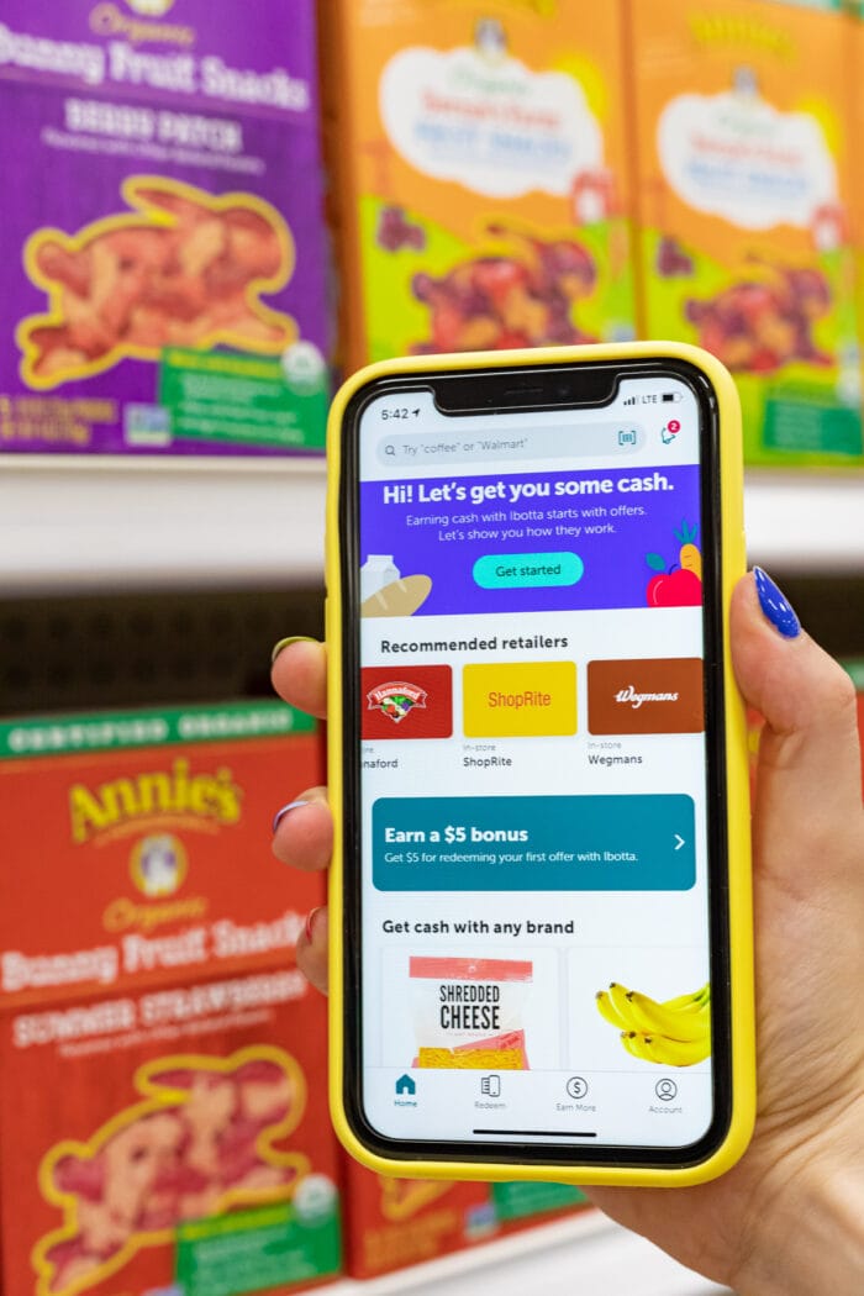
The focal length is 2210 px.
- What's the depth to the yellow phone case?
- Somewhere near 0.388 m.
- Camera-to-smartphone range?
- Maybe 0.397 m.
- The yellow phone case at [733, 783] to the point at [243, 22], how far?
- Just about 0.179 m.
